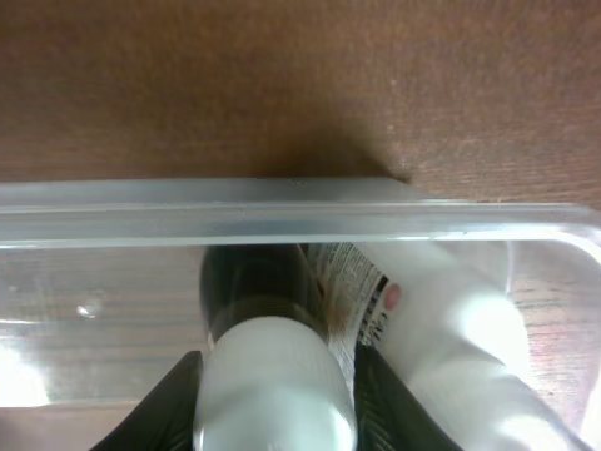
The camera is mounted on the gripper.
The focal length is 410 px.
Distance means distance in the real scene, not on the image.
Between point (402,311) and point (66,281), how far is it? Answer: 15.6 centimetres
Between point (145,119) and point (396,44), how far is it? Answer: 10.6 centimetres
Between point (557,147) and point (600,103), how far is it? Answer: 2.3 centimetres
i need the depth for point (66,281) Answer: 17.8 centimetres
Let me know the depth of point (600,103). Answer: 18.1 centimetres
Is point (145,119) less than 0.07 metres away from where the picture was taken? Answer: no
